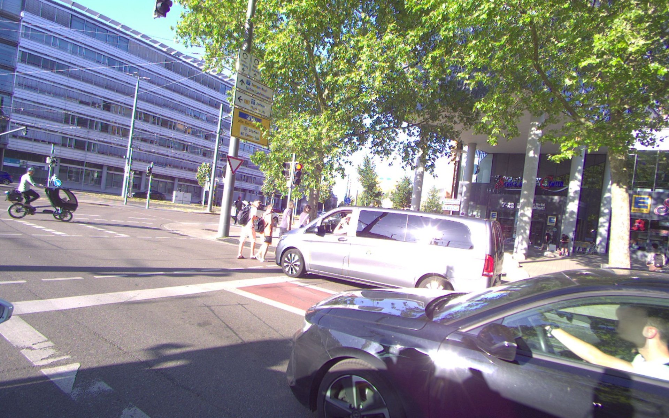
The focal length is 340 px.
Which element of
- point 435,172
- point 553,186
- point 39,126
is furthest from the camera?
point 39,126

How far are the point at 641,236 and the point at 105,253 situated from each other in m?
45.9

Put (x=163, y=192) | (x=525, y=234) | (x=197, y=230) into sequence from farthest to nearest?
(x=163, y=192) > (x=525, y=234) > (x=197, y=230)

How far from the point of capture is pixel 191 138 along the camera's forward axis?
65461mm

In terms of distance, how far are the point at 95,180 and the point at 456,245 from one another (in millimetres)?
67865

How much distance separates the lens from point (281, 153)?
54.7ft

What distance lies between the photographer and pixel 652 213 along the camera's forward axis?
30.7m

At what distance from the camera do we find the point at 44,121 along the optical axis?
4797 cm

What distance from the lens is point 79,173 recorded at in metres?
52.7

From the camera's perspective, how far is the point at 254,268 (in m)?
8.96

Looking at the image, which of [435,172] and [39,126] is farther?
[39,126]

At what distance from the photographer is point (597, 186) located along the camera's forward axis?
32.8 m

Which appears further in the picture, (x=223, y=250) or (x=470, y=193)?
(x=470, y=193)

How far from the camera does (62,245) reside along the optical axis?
837cm

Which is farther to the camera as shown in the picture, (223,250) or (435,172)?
(435,172)

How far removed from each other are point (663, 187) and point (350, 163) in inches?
1318

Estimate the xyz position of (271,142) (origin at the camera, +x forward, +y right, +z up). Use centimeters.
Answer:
(1646, -307, 350)

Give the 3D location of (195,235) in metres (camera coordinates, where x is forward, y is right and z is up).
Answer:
(14.70, -6.02, -0.73)

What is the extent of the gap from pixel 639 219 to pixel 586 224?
3935 millimetres

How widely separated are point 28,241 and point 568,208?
3228 centimetres

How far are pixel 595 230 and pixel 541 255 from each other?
12052 mm

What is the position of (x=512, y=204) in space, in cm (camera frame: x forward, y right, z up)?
(3356, 1720, 128)

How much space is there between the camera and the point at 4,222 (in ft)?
36.4
